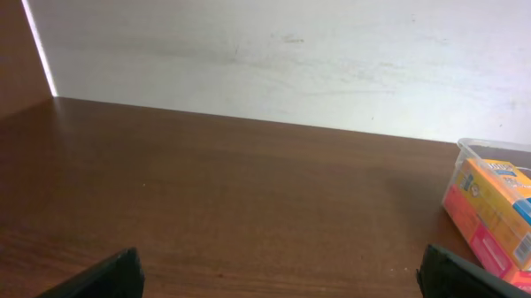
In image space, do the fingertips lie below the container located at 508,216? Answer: Yes
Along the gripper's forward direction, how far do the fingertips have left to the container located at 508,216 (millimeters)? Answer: ~169mm
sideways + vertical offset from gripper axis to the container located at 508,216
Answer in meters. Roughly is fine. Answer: Right 0.23m and down 0.11m
